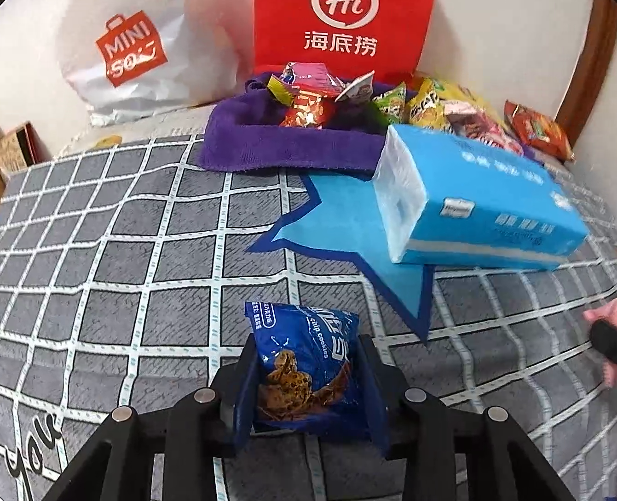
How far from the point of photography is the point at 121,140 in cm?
26.7

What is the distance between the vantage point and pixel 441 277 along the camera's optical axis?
161 mm

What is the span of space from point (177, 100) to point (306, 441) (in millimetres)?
398

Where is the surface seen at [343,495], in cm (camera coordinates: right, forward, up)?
(1.4, 7.8, -9.4)

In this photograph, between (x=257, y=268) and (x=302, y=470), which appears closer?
(x=302, y=470)

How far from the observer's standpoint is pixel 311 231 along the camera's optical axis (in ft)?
0.58

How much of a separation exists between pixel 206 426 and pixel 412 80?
1.436 feet

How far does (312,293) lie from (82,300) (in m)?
0.14

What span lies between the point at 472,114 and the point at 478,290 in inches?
7.94

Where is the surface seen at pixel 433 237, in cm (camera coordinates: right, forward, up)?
(6.8, 14.4, 0.8)

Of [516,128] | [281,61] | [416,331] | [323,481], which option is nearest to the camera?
[323,481]

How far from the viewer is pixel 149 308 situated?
0.433 feet

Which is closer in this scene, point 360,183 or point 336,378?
point 336,378

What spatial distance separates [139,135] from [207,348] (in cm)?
28.3

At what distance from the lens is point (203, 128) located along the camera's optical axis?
279 millimetres

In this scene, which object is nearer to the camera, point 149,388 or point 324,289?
point 149,388

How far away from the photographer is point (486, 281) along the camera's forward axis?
16.2cm

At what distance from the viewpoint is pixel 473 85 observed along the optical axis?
41.9 cm

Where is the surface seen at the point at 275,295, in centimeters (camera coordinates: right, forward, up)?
(-1.7, 14.3, -2.3)

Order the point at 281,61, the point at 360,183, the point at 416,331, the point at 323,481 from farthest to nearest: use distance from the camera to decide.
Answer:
the point at 281,61, the point at 360,183, the point at 416,331, the point at 323,481

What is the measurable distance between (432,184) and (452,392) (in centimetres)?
10.4

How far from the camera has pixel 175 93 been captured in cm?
30.2

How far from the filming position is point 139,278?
143mm
